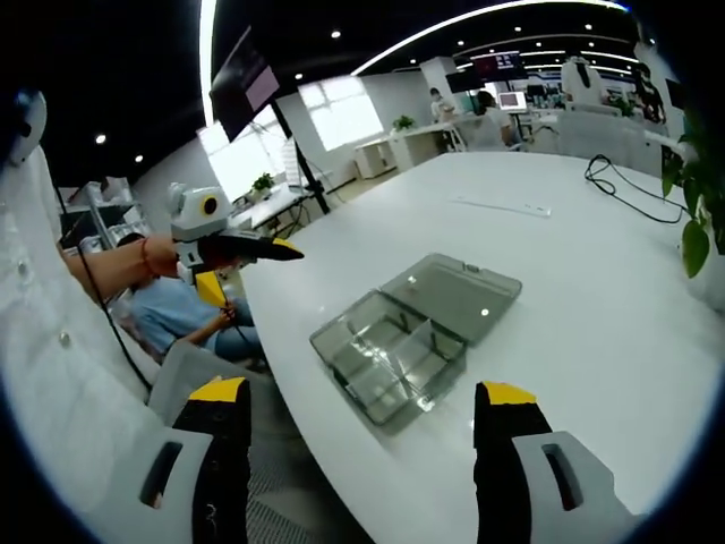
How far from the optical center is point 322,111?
14.194 feet

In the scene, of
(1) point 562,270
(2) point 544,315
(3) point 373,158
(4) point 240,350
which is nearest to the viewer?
(2) point 544,315

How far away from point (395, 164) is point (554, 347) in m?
5.055

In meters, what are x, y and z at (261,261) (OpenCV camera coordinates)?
(-0.353, -0.055, 0.777)

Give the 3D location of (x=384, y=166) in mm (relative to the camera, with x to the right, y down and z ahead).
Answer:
(447, -2338, 4655)

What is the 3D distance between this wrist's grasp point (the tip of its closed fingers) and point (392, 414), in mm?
79

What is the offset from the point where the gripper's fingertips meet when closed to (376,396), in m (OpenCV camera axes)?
(0.011, 0.069, 0.116)

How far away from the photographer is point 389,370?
0.235 metres

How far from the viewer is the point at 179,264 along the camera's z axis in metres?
0.213

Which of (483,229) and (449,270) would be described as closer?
(449,270)

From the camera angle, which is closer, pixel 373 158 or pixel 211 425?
pixel 211 425

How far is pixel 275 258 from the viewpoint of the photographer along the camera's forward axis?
0.316m

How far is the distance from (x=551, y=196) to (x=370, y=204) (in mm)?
582

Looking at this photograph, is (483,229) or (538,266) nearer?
(538,266)

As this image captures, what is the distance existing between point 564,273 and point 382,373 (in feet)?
0.970

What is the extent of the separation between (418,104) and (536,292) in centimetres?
679.9

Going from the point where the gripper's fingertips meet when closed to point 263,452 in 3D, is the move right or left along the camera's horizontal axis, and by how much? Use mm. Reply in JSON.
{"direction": "left", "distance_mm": 113}

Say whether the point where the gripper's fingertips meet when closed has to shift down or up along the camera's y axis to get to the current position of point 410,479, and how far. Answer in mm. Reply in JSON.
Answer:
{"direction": "down", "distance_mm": 121}

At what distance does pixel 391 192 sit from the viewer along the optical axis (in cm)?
85.4

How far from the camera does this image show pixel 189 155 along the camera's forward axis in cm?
344.9

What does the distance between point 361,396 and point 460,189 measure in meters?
0.634

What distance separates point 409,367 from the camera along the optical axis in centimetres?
25.8

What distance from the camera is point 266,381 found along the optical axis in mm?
313

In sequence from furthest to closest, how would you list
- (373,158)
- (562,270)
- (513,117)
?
(373,158)
(513,117)
(562,270)

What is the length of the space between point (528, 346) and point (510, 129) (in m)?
2.293

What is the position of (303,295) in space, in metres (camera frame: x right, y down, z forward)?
(-0.124, 0.037, 0.483)

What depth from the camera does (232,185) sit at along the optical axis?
4.057m
